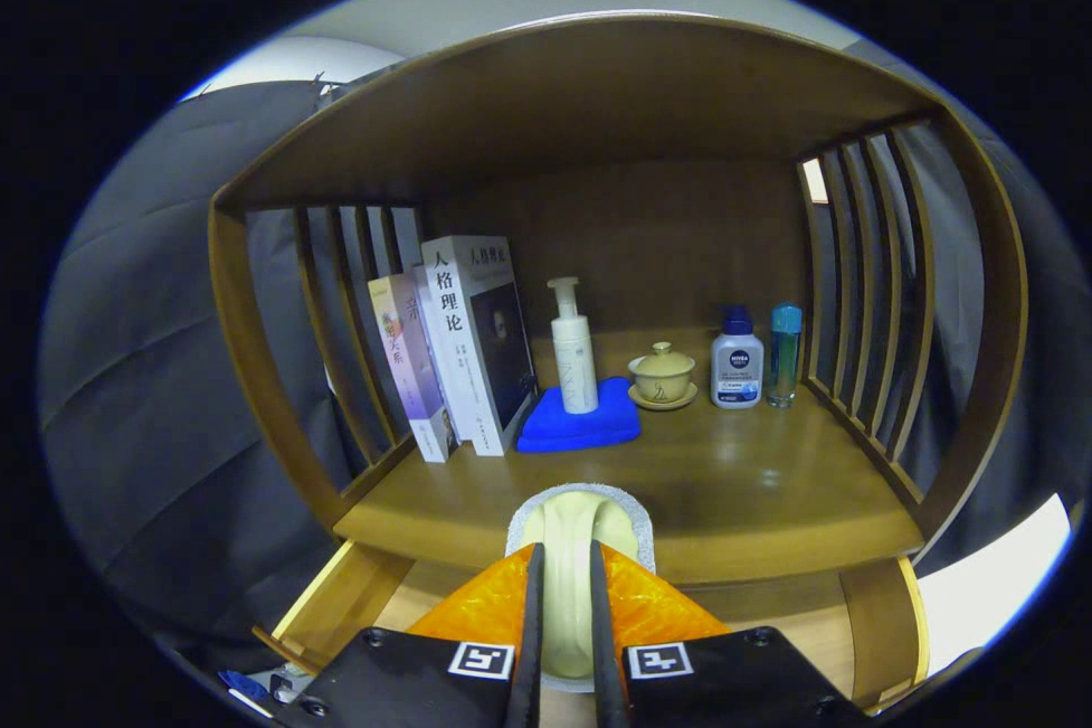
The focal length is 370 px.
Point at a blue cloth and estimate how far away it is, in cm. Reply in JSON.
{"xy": [558, 431], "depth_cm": 39.1}
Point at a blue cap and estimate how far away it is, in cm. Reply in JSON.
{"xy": [786, 319], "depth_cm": 34.7}
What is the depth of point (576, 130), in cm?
24.8
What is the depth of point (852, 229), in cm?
25.0
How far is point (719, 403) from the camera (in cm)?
41.7
